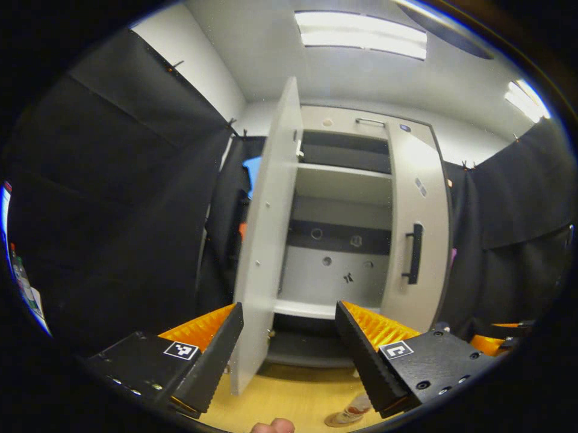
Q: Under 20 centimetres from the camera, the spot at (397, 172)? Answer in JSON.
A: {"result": false}
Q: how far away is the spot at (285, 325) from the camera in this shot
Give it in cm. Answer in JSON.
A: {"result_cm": 62.0}
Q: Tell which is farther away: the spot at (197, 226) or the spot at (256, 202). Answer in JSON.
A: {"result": "spot at (197, 226)"}
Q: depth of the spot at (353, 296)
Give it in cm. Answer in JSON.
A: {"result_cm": 63.0}
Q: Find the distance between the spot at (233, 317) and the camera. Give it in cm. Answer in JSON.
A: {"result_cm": 11.7}
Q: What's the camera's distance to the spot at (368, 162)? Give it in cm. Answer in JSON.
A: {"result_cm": 65.0}
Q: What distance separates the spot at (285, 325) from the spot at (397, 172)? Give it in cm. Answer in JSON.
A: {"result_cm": 68.4}
